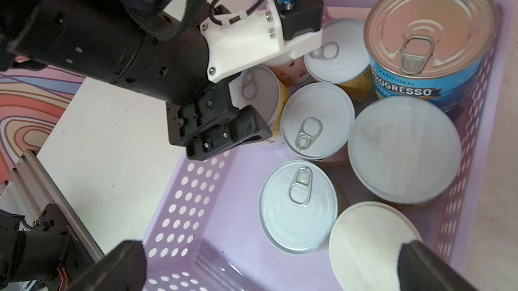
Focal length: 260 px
> How far is the fingertip position from the pull-tab can at [297, 206] in cm?
15.1
> Euclidean distance, fingertips → the frosted-lidded can at [405, 149] in cm?
14.0
> Suppose you drive the end effector forward by 33 cm. Would you still come up short of the big blue-labelled Progresso can at [429, 35]? (Y/N)
N
> The big blue-labelled Progresso can at [429, 35]: left or right of the hand?
right
> In the left-right direction, how far is the white-lidded can at [373, 255] from the fingers in cm? Positive means left.
-7.0
> Determine, in the wrist camera frame, whether the TCP must shift up or down to point straight at the big blue-labelled Progresso can at [429, 35].
up
